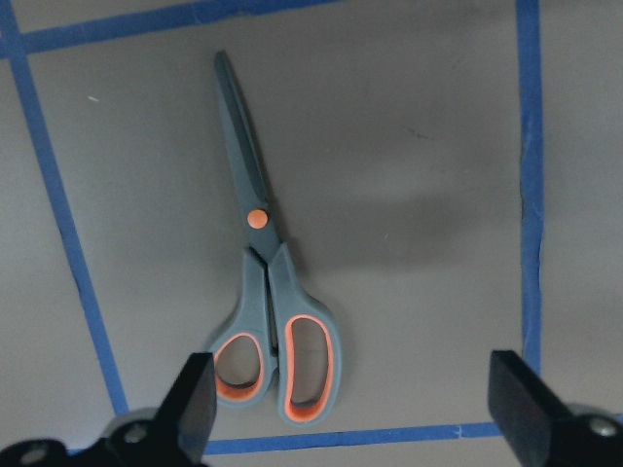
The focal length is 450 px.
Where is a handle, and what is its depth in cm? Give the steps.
Location: (293, 305)
Opposite edges: (278, 336), (337, 331)
Apparent size = √((337 - 278)² + (336 - 331)²) = 59 px
Real size ≈ 3.1 cm
Distance = focal length × real size / apparent size = 450 × 3.1 / 59 = 23.6 cm
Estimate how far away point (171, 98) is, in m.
0.22
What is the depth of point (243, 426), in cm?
26.3
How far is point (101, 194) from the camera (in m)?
0.24
